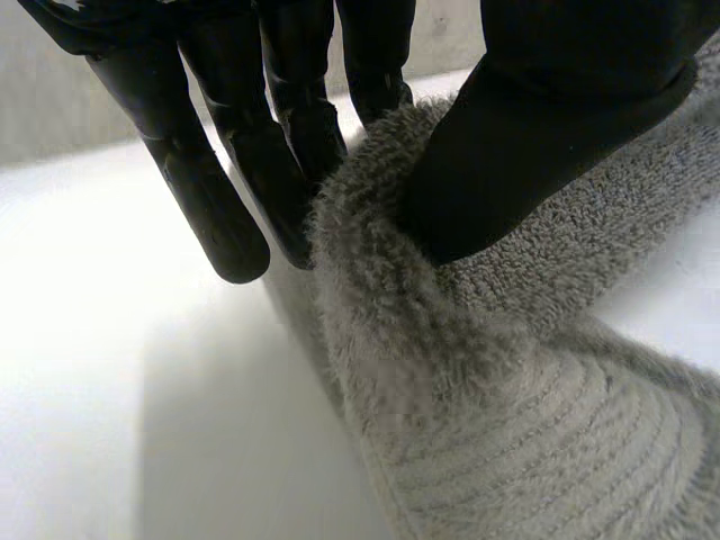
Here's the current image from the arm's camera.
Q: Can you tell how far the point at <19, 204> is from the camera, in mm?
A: 414 mm
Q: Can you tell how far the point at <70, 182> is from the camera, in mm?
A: 445 mm
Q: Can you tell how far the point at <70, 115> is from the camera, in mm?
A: 555 mm
